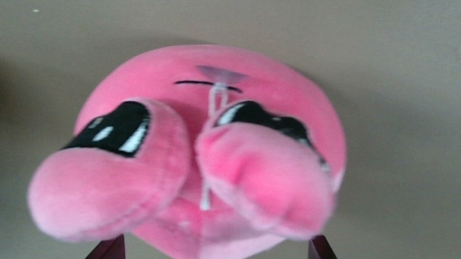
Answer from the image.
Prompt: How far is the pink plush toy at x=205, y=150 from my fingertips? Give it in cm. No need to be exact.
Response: about 7 centimeters

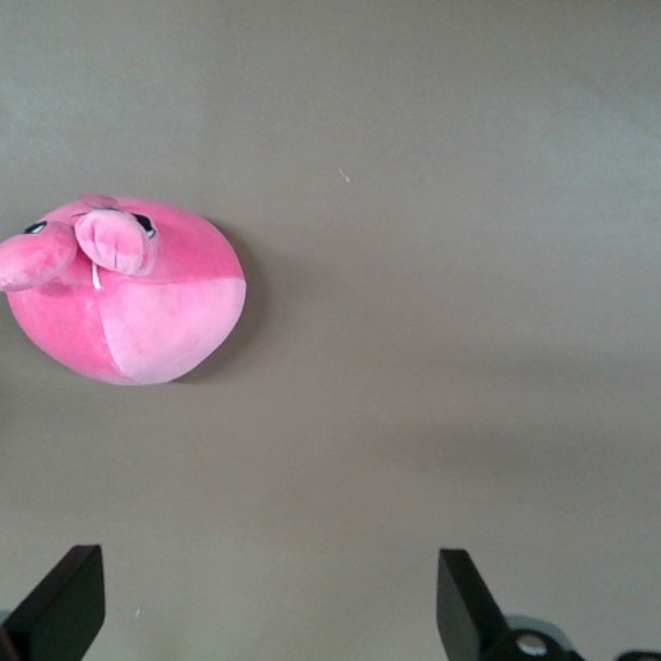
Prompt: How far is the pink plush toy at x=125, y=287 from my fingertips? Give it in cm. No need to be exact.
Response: about 29 centimeters

